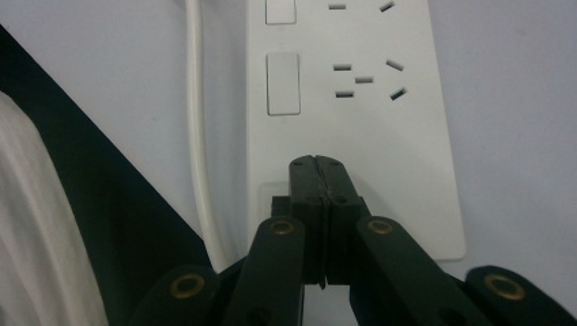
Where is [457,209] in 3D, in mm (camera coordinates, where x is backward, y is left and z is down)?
(-118, -68, 19)

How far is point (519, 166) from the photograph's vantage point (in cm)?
14.7

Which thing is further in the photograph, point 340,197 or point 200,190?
point 200,190

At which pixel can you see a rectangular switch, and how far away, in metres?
(283,84), 0.129 metres

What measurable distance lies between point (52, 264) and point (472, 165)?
20.9 centimetres

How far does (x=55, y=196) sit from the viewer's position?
14.4 cm

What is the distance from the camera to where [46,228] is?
141 millimetres

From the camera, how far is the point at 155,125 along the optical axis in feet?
0.50

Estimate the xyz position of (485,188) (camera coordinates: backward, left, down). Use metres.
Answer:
(-0.145, -0.097, 0.013)

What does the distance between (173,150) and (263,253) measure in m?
0.10

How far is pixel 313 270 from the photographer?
0.08 meters

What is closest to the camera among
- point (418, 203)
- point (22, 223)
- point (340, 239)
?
point (340, 239)

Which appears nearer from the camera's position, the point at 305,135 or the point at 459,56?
the point at 305,135

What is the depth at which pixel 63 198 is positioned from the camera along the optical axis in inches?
5.67

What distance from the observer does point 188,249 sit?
0.455 feet

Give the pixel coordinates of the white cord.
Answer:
[198, 122]

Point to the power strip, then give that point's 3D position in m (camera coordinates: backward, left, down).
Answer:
(354, 136), at (-0.124, -0.028, -0.011)

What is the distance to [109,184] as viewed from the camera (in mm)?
146

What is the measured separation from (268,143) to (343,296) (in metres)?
0.08

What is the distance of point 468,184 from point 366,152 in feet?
0.21
